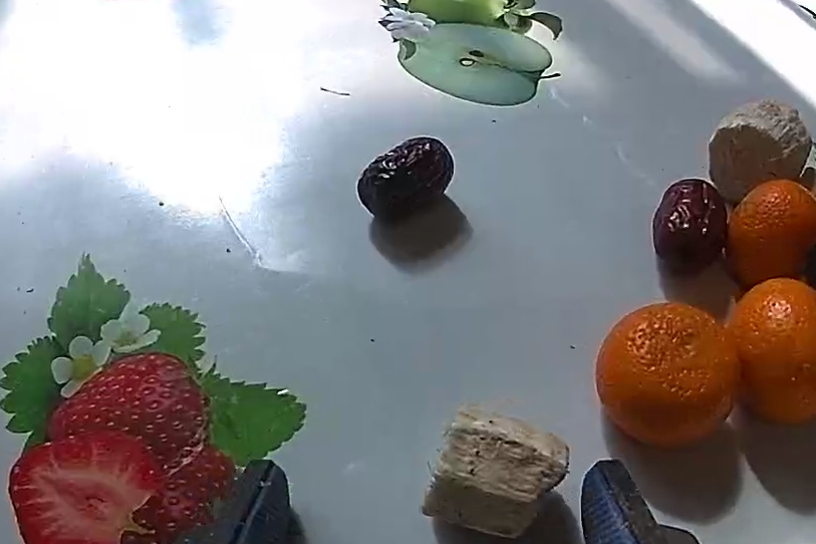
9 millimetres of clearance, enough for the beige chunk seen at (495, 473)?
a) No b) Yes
a
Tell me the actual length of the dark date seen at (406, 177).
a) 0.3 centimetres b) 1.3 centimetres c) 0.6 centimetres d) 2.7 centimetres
d
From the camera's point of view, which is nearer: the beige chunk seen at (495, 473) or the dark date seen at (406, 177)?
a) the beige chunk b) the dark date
a
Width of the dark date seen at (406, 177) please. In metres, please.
0.019 metres
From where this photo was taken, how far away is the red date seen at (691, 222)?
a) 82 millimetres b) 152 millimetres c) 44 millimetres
b
